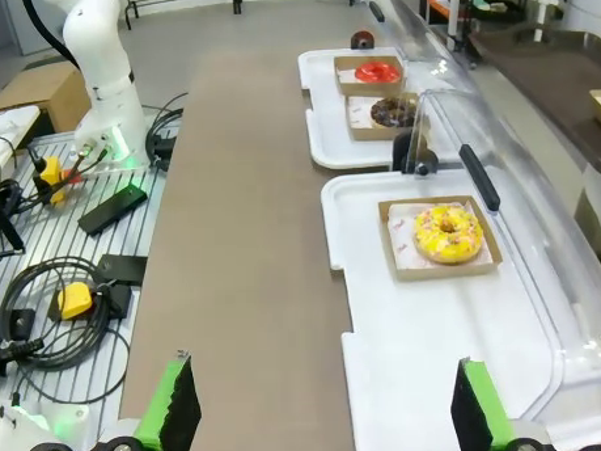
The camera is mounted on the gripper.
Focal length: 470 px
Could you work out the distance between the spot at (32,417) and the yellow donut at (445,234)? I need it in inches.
25.8 inches
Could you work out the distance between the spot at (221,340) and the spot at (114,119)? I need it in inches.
26.8 inches
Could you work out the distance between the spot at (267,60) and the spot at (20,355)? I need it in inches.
33.3 inches
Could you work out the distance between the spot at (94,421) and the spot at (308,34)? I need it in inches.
130.4 inches
